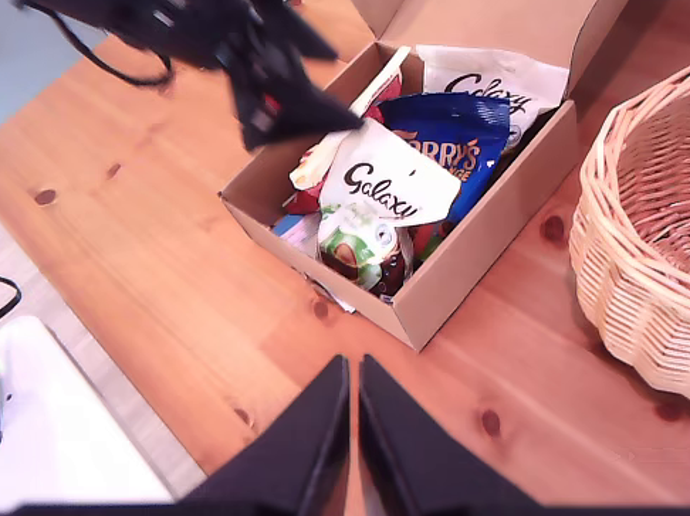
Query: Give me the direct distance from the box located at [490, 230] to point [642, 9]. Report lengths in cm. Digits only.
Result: 29.3
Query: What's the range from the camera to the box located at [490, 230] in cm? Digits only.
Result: 44.3
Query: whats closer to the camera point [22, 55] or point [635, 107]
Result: point [635, 107]
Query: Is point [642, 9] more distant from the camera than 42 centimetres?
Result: Yes
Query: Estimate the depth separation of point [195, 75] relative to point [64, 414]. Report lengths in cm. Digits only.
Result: 23.9
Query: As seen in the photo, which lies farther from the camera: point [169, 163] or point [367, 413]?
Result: point [169, 163]
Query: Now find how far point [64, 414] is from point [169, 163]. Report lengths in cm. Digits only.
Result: 27.8
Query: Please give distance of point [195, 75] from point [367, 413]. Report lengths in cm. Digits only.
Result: 71.9
